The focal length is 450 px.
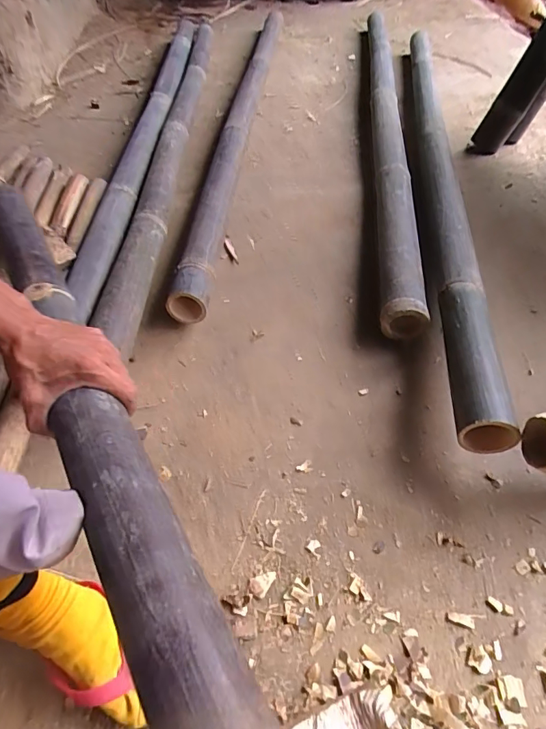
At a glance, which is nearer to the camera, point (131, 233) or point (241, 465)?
point (241, 465)

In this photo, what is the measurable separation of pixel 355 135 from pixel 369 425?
0.777m

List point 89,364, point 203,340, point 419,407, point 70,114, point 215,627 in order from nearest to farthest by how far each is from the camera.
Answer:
point 215,627, point 89,364, point 419,407, point 203,340, point 70,114

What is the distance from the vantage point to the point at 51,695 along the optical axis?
17.97 inches

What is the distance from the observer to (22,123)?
1.376 metres

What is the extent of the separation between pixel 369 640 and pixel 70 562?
33.9 cm

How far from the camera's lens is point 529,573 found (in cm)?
49.7

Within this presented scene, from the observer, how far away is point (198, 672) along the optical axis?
0.783ft

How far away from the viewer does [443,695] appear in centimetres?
43.6

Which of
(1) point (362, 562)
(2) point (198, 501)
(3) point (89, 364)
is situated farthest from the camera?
(2) point (198, 501)

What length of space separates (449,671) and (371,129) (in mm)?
993

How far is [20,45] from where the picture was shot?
59.70 inches

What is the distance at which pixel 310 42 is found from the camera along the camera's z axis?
1.347m

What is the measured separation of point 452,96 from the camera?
1.139m

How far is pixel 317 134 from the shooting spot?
43.91 inches

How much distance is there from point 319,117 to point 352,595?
109.0cm

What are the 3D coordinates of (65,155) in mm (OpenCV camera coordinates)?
(-569, -571, 1232)

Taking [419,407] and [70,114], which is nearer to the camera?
[419,407]

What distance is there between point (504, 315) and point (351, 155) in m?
0.543

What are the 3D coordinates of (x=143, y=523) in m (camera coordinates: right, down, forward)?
(-0.087, 0.107, 0.302)

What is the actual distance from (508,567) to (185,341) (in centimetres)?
53.3

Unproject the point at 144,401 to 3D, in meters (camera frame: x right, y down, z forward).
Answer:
(-0.189, 0.055, 0.661)
